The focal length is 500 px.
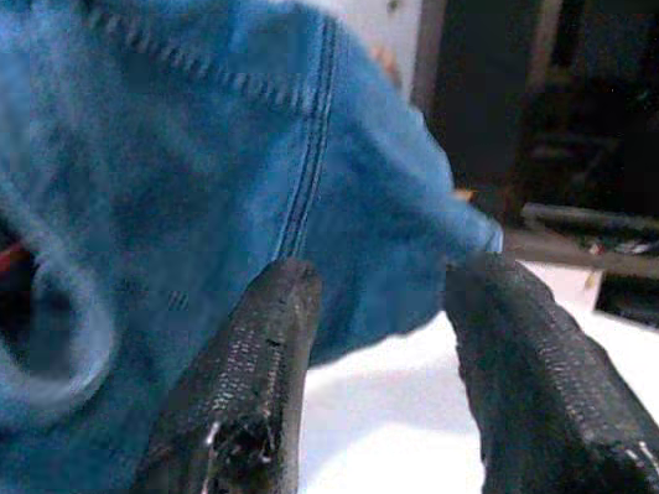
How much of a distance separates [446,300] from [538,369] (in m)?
0.04

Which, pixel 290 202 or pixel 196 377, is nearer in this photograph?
pixel 196 377

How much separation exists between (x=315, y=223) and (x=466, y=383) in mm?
201

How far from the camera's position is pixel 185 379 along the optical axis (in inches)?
2.64

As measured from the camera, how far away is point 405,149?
0.28 m

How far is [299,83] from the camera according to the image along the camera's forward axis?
0.27m

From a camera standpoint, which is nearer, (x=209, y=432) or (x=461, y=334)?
(x=209, y=432)

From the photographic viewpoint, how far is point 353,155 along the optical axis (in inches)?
10.90

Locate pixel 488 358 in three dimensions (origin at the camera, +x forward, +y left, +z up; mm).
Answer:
(78, -25, -17)

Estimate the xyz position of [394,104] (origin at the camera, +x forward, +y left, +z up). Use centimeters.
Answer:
(29.1, -3.8, 8.4)

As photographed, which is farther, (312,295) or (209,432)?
(312,295)

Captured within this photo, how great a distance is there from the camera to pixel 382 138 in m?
0.28

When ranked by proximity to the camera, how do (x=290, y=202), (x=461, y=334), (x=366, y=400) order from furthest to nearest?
1. (x=366, y=400)
2. (x=290, y=202)
3. (x=461, y=334)

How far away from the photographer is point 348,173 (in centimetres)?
28.0

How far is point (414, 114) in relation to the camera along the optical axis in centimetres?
30.5

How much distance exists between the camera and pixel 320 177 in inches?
10.93

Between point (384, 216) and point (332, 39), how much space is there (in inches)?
4.04

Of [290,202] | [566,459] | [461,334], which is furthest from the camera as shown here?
[290,202]

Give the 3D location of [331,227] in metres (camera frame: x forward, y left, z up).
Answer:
(0.288, -0.001, 0.012)

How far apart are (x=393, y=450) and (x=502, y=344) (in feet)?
1.03

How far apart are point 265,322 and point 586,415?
0.141 ft

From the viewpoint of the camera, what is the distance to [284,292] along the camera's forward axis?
0.08 metres
